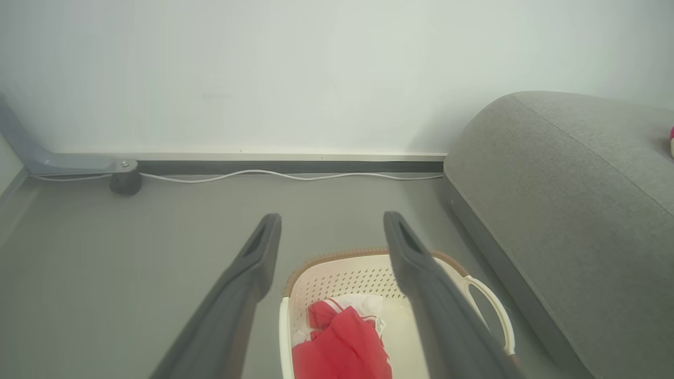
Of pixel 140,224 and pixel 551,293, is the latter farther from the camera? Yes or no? No
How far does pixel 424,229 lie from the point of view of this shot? Roughly 666 mm
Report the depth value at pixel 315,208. Roughly 651 mm
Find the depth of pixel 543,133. Roughly 442 mm
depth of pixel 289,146 Roughly 672 mm
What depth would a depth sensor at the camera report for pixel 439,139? Roughly 771 mm
